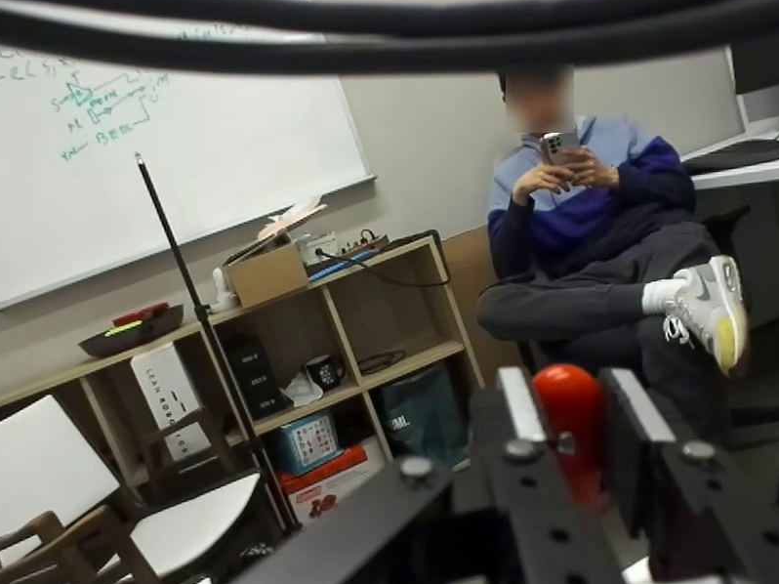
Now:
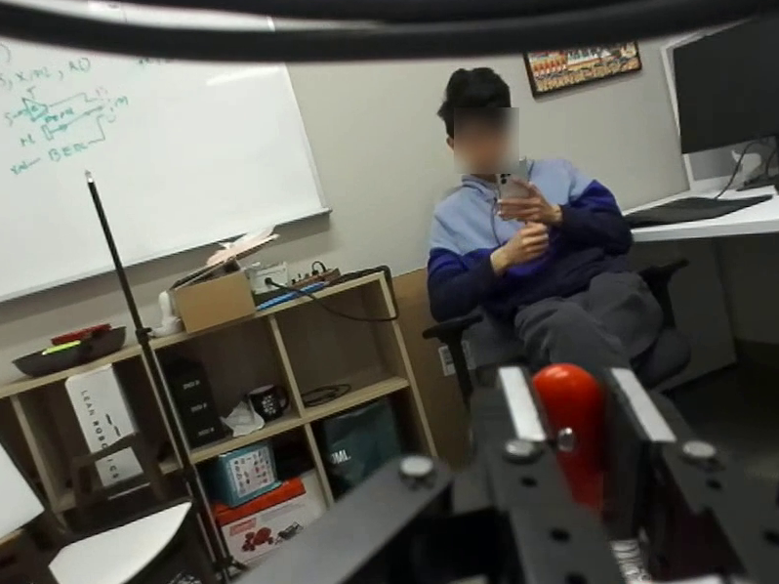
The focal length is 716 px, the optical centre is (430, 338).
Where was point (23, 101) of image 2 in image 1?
[68, 86]
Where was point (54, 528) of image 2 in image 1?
[130, 503]
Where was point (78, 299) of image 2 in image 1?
[136, 279]
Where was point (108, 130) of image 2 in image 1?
[152, 110]
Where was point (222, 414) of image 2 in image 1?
[281, 386]
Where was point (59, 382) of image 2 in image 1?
[124, 362]
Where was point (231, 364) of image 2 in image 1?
[288, 336]
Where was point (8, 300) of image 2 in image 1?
[69, 284]
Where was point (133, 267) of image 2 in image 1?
[187, 244]
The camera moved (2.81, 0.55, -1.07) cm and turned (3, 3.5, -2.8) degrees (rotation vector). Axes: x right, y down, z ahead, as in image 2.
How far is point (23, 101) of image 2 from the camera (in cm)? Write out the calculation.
Match in image 1: (68, 86)
Lens distortion: small
Corrected for the turn = (68, 86) rotated by (-3, -3.5, 2.8) degrees = (31, 101)
Disparity in x = 31 - 23 = 8 px, too small to triangulate
Estimated depth: about 196.6 cm
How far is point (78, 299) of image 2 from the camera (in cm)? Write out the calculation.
Match in image 1: (136, 279)
Lens distortion: small
Corrected for the turn = (136, 279) rotated by (-3, -3.5, 2.8) degrees = (87, 300)
Disparity in x = 87 - 78 = 9 px, too small to triangulate
Estimated depth: about 205.9 cm
